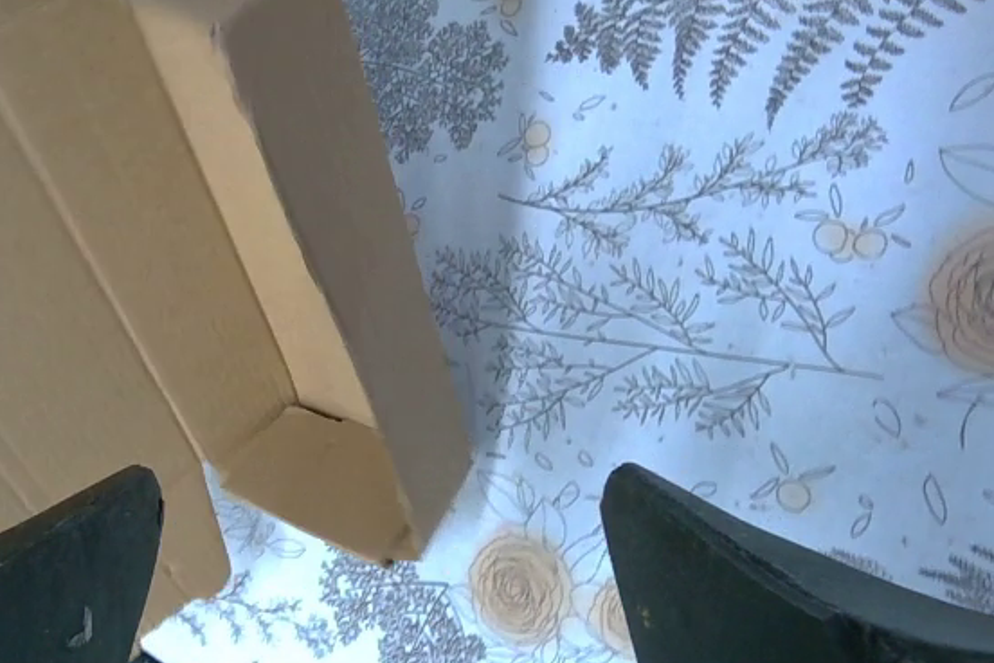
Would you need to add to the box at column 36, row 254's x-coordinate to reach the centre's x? yes
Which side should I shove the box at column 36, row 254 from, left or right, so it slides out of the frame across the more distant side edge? left
